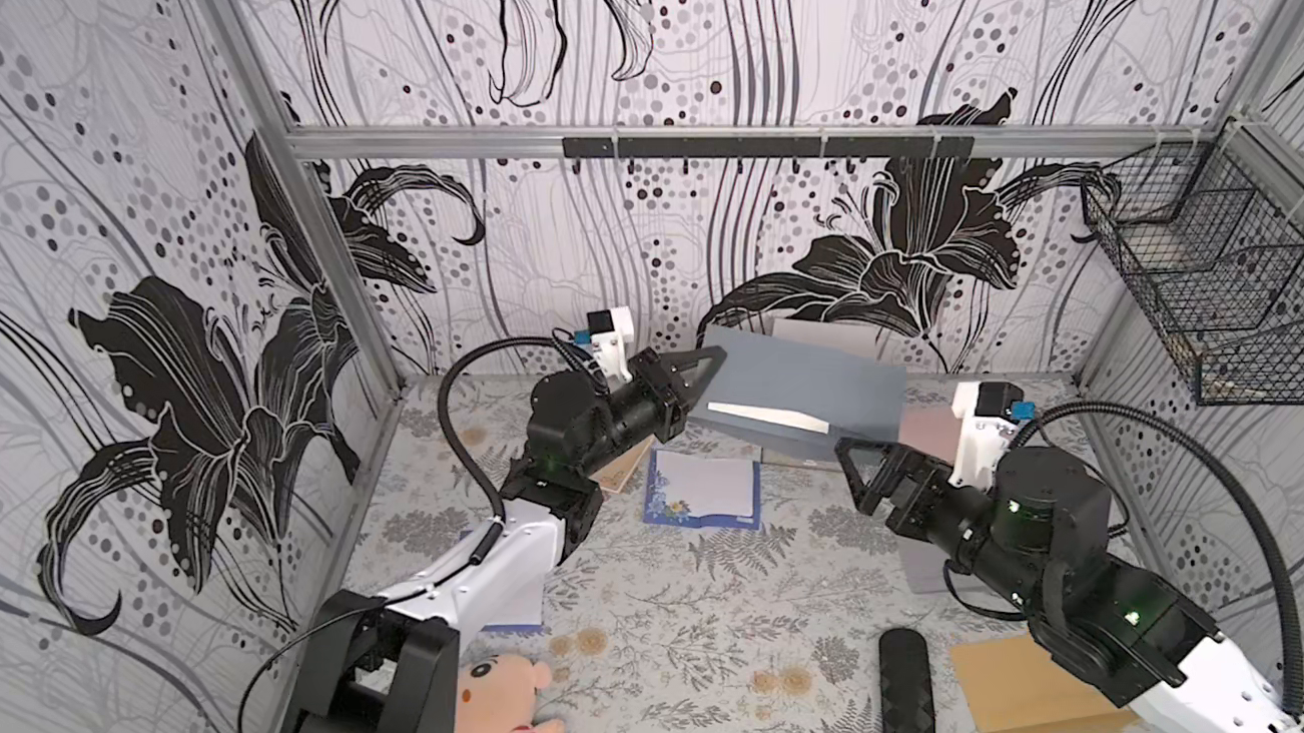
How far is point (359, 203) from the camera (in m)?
1.018
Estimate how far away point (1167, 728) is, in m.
0.474
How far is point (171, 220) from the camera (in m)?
0.759
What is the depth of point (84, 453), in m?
0.655
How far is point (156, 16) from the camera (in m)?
0.735
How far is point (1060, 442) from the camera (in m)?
1.154
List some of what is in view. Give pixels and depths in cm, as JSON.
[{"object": "black wire basket", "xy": [1233, 262], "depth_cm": 91.2}, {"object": "black remote control", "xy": [903, 651], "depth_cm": 90.7}]
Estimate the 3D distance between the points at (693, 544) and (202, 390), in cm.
61.6
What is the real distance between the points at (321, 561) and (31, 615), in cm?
46.0
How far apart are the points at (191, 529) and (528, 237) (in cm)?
56.7
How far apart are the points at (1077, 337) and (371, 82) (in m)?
1.107
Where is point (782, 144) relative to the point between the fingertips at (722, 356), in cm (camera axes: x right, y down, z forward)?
8.1, -29.2, 16.1
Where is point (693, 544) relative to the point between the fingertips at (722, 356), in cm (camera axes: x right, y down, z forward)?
-3.4, 23.3, 25.3
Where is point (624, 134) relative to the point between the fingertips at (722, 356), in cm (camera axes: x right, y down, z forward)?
-12.1, -30.4, 15.9
